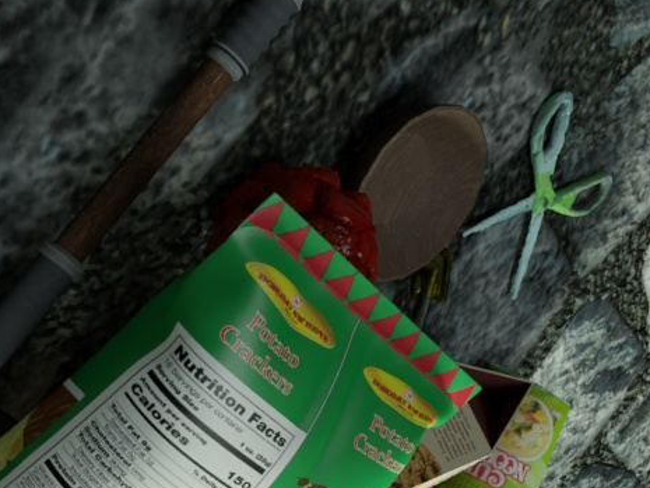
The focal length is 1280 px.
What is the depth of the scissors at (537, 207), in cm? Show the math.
Edge pixels: (566, 91), (510, 298)
True size parallel to the image plane: about 15.4 cm
Apparent size = sqrt((566 - 510)^2 + (298 - 91)^2) = 214 px
Distance = focal length * true size / apparent size = 1280 * 15.4 / 214 = 92.1 cm
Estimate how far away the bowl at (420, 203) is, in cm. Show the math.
Edge pixels: (421, 111), (420, 269)
True size parallel to the image plane: about 9.6 cm
Apparent size = sqrt((421 - 420)^2 + (269 - 111)^2) = 158 px
Distance = focal length * true size / apparent size = 1280 * 9.6 / 158 = 77.8 cm
